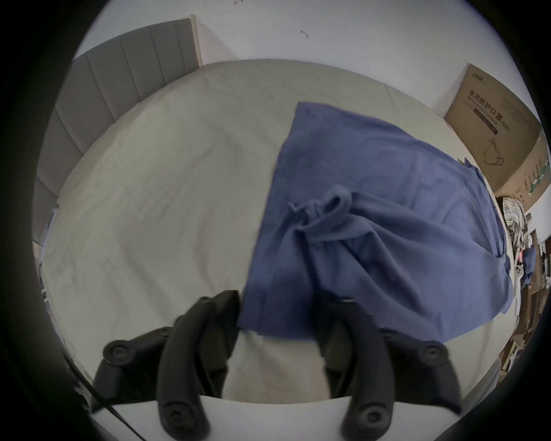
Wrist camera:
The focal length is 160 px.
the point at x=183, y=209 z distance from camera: 6 inches
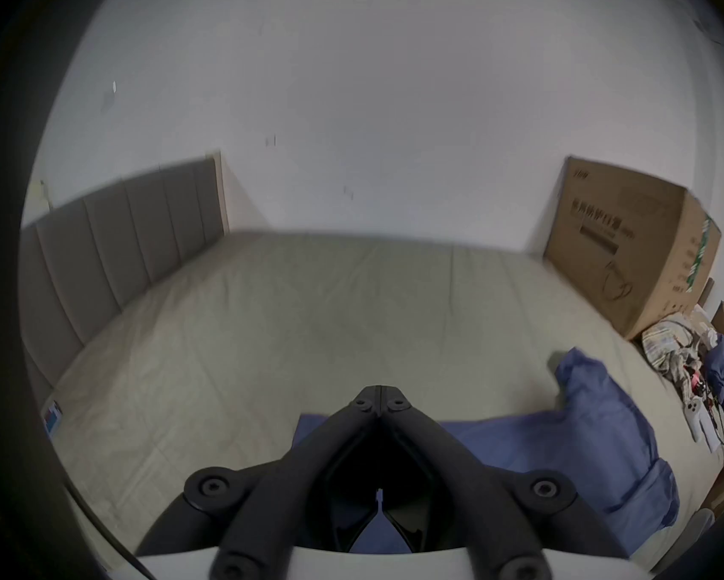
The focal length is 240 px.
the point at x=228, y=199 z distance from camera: 38 inches
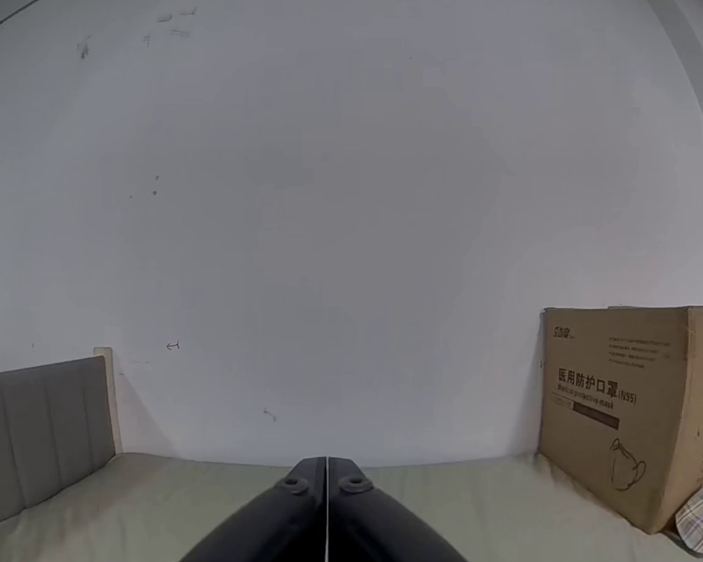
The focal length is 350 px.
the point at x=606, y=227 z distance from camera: 45 inches
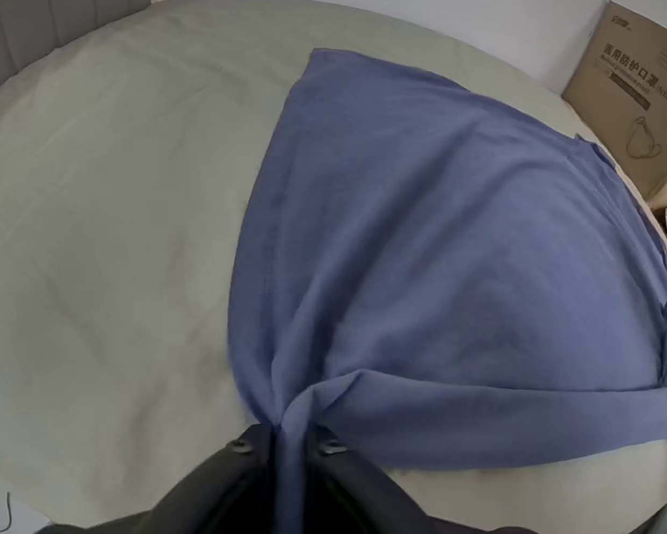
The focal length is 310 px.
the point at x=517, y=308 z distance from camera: 7 inches
